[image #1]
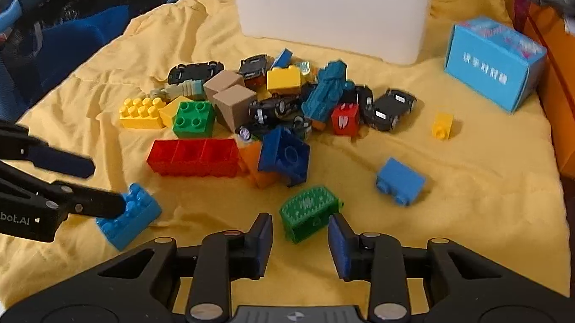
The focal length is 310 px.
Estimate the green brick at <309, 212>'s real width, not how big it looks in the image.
roughly 38 millimeters
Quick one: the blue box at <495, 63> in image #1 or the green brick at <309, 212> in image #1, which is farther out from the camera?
the blue box
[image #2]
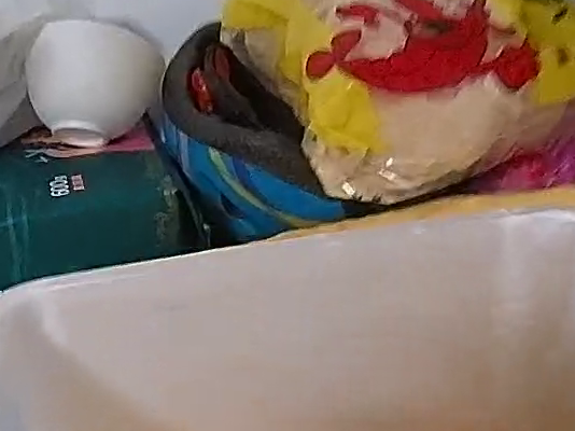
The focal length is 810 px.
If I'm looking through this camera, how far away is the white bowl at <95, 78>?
roughly 500 millimeters
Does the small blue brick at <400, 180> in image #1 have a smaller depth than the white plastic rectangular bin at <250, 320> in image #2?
yes
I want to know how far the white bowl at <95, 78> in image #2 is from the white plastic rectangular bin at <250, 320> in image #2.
roughly 253 millimeters
